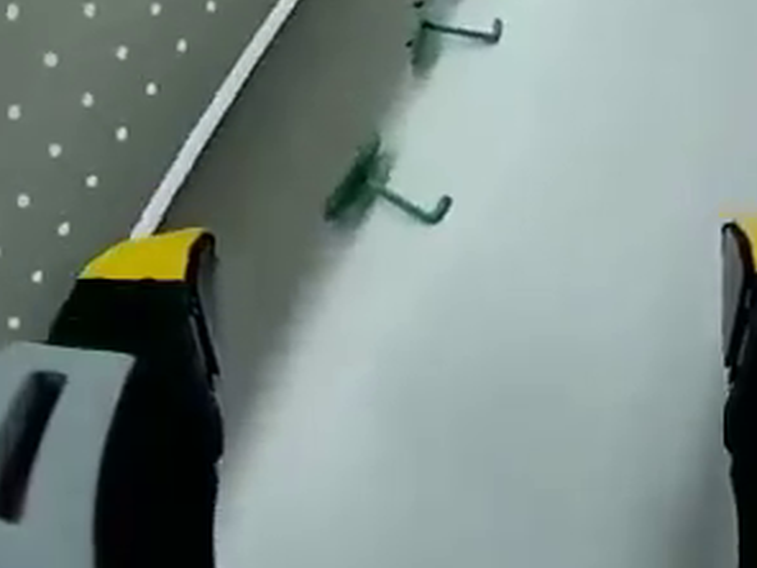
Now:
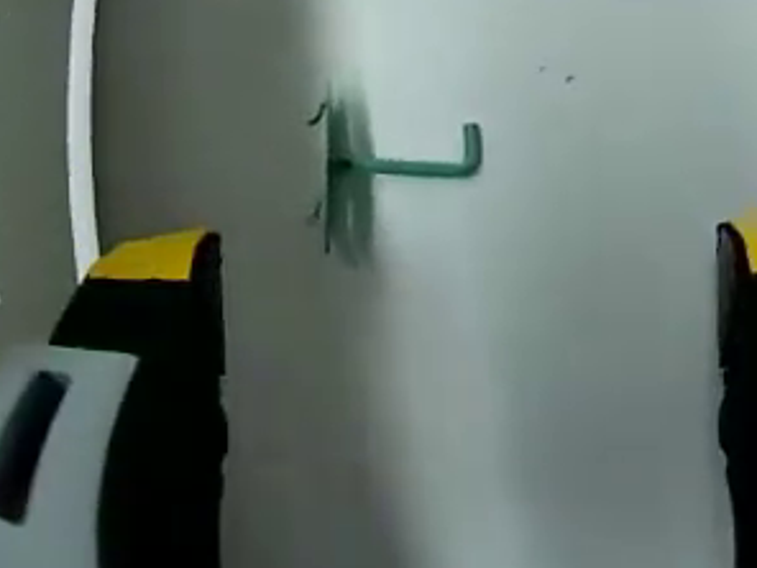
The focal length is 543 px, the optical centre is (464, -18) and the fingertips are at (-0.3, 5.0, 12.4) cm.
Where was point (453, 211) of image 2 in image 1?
[415, 240]
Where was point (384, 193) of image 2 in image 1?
[378, 208]
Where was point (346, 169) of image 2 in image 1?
[362, 182]
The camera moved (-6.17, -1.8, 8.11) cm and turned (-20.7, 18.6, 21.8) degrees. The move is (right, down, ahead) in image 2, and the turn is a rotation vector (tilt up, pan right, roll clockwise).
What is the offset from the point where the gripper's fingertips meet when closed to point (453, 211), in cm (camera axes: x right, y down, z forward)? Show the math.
In image 1: (415, 240)
Lens distortion: significant, but it mostly cancels in the depth
With the camera's turn undone = (415, 240) rotated by (20.7, -18.6, -21.8) degrees = (305, 70)
Shift in x = 305 - 453 = -148 px
Pixels from centre = 305 - 464 = -159 px
Depth = (focal length × move right - pixels from centre × move ahead) / shift = (543 × (-6.17) - (-159) × 8.11) / (-148) = (-3350.31 - (-1289.49)) / (-148) = -2060.82 / (-148) = 13.9 cm
Right of the camera ≈ -0.3 cm
Down from the camera ≈ 6.2 cm
From the fingertips = (right, down, depth) - fingertips = (-0.3, 6.2, 13.9) - (-0.3, 5.0, 12.4) = (0.0, 1.2, 1.5) cm
Between the fingers? maybe
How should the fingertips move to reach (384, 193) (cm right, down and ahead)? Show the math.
In image 1: (378, 208)
Lens distortion: too large to triangulate
Estimated depth ≈ 14.0 cm
Right of the camera ≈ -2.2 cm
Down from the camera ≈ 5.8 cm
From the fingertips = (right, down, depth) - fingertips = (-2.2, 5.8, 14.0) - (-0.3, 5.0, 12.4) = (-1.9, 0.8, 1.6) cm
Between the fingers? no
